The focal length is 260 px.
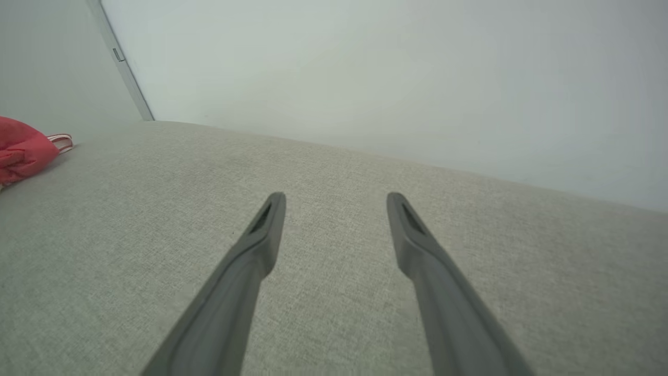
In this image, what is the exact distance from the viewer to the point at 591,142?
1.167 feet

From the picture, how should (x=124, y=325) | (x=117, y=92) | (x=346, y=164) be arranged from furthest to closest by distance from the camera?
(x=117, y=92) > (x=346, y=164) > (x=124, y=325)

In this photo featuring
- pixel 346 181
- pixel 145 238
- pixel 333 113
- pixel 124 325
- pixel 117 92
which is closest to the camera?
pixel 124 325

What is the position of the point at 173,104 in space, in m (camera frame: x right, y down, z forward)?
(-0.476, -0.240, 0.748)

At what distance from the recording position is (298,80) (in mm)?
517

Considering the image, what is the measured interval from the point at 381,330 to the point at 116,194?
1.006 ft

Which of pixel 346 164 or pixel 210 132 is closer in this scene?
pixel 346 164

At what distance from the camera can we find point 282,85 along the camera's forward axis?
541mm

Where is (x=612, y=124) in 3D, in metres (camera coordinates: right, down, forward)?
(0.390, -0.084, 0.333)

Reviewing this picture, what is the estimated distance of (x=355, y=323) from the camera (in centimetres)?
15.1

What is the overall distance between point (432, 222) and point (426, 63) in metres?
0.296

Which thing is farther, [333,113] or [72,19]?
[72,19]

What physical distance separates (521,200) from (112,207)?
41.3cm

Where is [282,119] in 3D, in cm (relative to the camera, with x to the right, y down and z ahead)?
(-11.6, -15.1, 58.9)

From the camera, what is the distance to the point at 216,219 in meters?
0.231

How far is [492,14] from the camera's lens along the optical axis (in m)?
0.334

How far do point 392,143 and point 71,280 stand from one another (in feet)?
1.549

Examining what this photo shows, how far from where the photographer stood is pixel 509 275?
171mm

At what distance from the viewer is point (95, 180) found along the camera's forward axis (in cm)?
30.4

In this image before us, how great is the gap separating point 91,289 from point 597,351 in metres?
0.326

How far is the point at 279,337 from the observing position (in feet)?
0.482

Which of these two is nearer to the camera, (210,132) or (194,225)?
(194,225)

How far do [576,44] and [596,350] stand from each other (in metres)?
0.368
